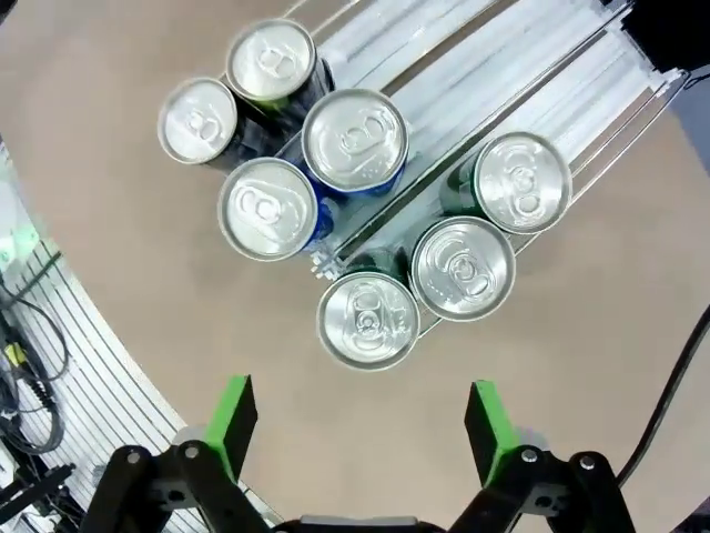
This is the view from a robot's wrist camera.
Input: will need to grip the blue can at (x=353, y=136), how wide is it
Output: ~5.2 cm
